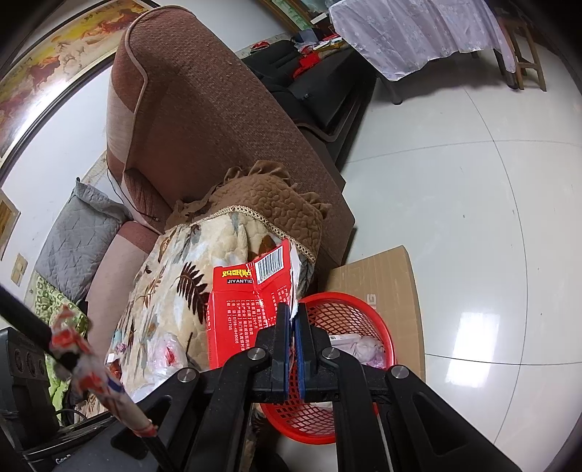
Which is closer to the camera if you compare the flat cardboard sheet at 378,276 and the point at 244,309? point at 244,309
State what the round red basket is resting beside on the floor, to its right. The basket is next to a flat brown piece of cardboard.
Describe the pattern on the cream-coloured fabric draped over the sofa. dark leaf-like prints
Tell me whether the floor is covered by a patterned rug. No, it's bare pale tile.
